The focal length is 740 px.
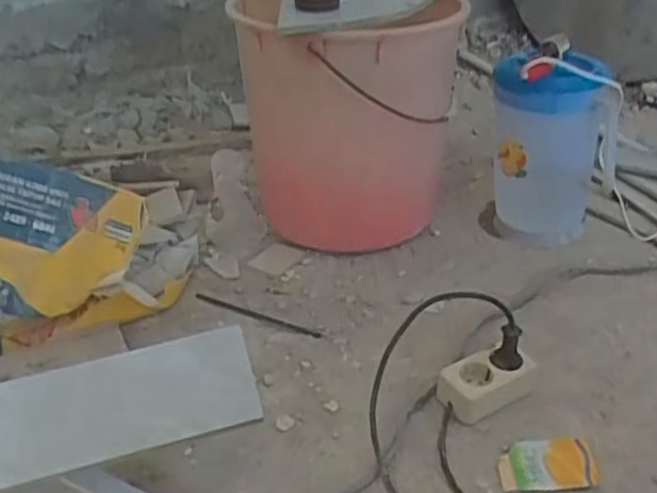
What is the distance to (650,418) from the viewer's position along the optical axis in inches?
31.20

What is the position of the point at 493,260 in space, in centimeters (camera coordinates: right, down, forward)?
(23.1, 1.9, 103.2)

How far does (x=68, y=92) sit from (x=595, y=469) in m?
1.229

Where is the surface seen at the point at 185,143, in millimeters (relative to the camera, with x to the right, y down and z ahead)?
(-276, -200, 1440)

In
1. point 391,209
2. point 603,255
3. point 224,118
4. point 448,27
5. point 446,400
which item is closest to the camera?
point 446,400

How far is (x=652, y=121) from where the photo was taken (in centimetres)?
137.7

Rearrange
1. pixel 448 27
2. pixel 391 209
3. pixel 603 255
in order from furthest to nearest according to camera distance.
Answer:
pixel 391 209 → pixel 603 255 → pixel 448 27

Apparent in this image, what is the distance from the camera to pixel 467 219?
1.126 m

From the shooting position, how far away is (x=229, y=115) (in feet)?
4.998

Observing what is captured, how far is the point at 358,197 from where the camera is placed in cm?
114.9

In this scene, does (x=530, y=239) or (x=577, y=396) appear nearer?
(x=577, y=396)

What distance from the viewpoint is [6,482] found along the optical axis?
655mm

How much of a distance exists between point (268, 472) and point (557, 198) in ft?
1.940

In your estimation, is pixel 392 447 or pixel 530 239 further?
pixel 530 239

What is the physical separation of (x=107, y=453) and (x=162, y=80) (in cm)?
104.2

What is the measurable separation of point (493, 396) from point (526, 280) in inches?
9.50

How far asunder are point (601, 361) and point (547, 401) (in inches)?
3.68

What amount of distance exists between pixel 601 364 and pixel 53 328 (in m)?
0.665

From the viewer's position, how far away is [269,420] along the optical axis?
2.647 ft

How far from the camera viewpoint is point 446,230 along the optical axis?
109.3 centimetres

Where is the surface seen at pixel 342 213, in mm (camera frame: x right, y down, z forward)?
(22, -53, 1183)

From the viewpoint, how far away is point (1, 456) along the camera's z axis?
662 mm
